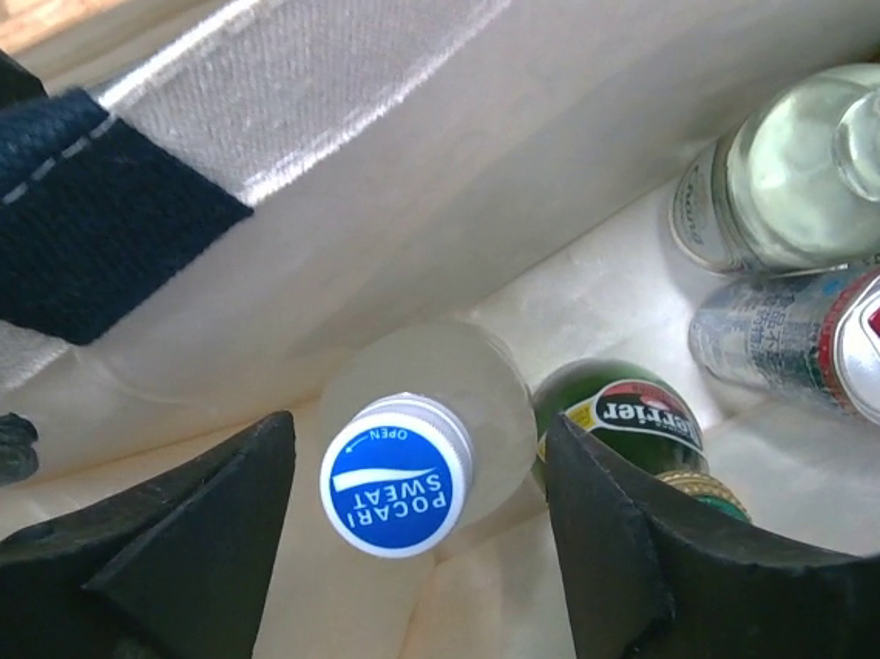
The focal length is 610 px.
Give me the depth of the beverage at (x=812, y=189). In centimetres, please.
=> 18.3 centimeters
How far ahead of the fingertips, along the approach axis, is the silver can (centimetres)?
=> 3.9 centimeters
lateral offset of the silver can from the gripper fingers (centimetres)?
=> Right by 12.4 centimeters
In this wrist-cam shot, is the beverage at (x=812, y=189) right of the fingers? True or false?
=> True
